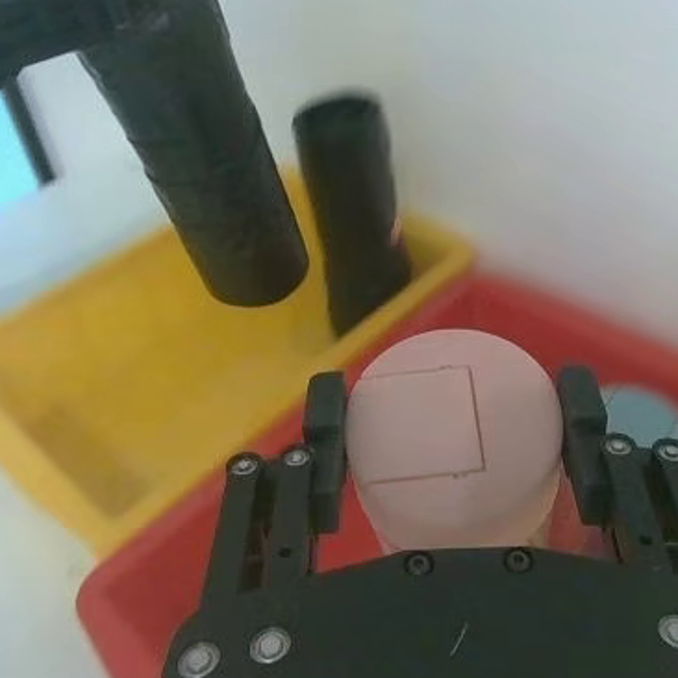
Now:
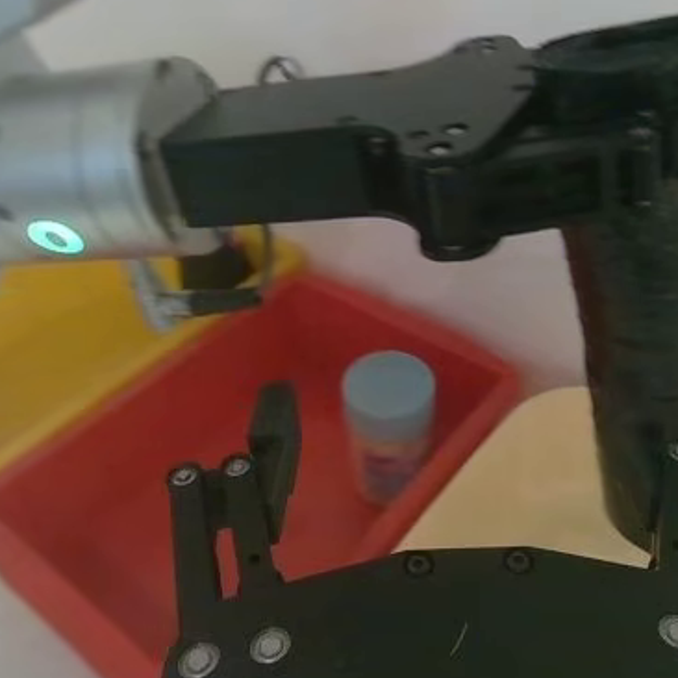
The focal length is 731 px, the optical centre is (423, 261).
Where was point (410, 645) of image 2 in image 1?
on the gripper
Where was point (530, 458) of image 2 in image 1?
out of view
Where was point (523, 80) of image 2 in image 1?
moved
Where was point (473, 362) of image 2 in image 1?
out of view
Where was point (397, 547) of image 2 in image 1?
out of view
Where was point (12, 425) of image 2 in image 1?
[134, 458]
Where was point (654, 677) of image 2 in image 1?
on the gripper
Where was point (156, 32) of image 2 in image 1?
out of view
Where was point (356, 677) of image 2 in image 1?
on the gripper
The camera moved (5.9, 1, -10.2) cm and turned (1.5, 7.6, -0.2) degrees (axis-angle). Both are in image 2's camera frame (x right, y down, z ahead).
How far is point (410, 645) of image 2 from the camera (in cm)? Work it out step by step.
Match in image 1: it moves with the camera, so can't triangulate
Depth ≈ 10.2 cm
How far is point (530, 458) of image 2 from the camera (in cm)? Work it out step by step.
Match in image 1: out of view, so can't triangulate
Depth ≈ 40.7 cm
